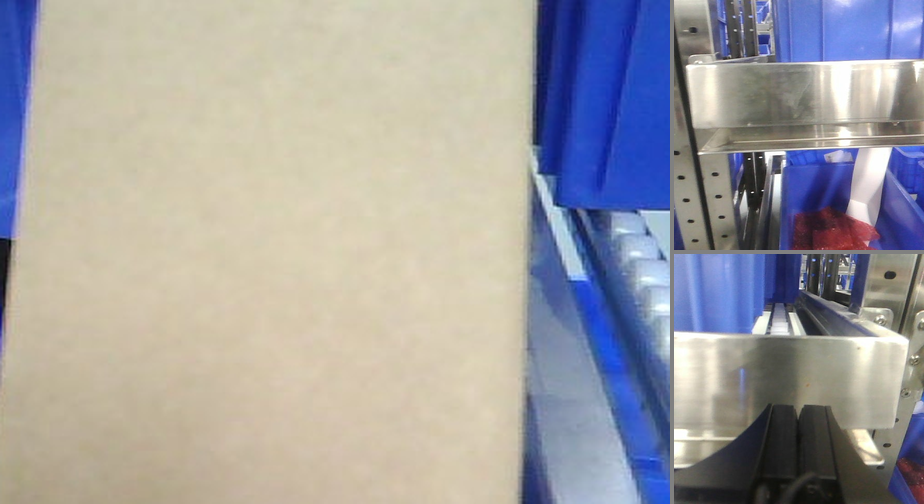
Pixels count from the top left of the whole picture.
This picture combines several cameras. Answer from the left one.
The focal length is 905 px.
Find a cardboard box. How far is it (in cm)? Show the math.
Location: (253, 345)
Edges: (3, 354), (522, 371)
Size in the image = sqrt((522 - 3)**2 + (371 - 354)**2) = 519 px
Actual size ~ 5.0 cm
Distance from the camera = focal length * actual size / size in the image = 905 * 5.0 / 519 = 8.7 cm
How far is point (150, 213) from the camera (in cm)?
8.9
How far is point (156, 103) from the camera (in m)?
0.091
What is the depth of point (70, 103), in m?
0.092
